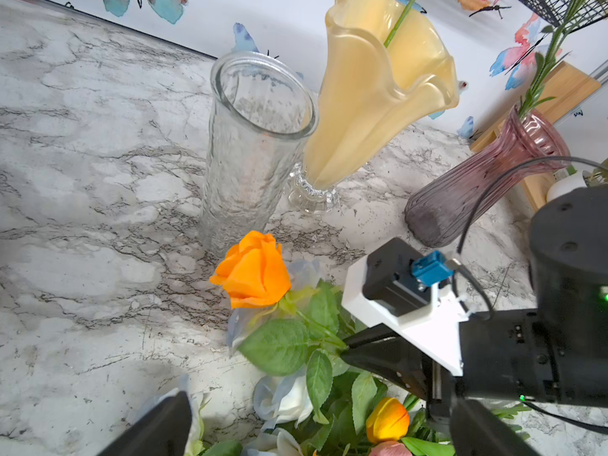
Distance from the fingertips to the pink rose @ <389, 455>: 6.0 inches.
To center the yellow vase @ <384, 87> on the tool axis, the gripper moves 2.1 inches to the right and 3.7 inches up.
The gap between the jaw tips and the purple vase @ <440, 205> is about 15.5 inches.
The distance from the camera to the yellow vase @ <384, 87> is 8.9 inches.
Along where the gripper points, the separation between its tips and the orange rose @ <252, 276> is 4.0 inches.
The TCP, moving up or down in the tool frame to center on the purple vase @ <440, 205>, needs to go 1.8 inches down.
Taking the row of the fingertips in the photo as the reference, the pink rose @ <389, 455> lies below it.
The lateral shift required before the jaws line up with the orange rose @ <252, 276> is 1.8 inches to the left.
